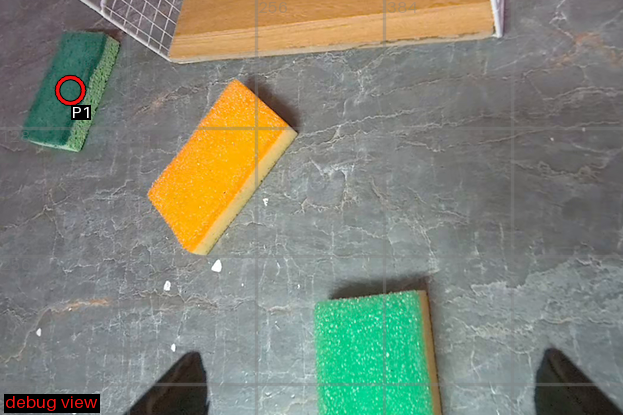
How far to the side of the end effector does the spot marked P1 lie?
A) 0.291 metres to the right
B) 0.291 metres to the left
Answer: B
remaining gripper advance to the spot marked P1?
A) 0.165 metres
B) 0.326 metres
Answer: B
